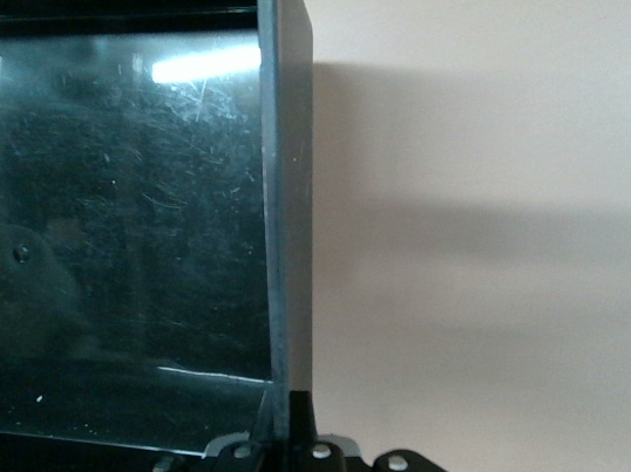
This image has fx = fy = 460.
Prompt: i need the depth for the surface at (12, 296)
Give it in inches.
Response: 9.7

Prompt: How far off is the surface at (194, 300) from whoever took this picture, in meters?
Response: 0.235

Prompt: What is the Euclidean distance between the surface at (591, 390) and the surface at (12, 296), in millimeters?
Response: 355

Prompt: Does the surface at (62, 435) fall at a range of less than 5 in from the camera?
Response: no

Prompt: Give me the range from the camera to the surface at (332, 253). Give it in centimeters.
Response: 28.3

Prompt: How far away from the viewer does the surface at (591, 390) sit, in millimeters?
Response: 288

